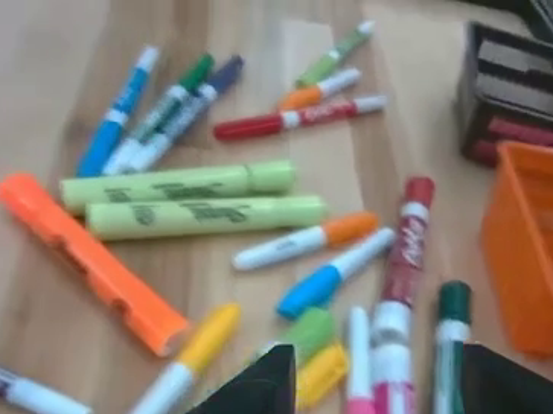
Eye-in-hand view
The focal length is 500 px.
[request] If a box is put right beside the red marker at 259,127 on its right-hand side in the picture, is it horizontally closer to the orange marker at 151,318 than the red marker at 259,127 is?
[reply] No.
[request] After releasing the orange marker at 151,318, which way in the camera image should the wrist move to get to the red marker at 259,127, left or right?
[reply] Right.
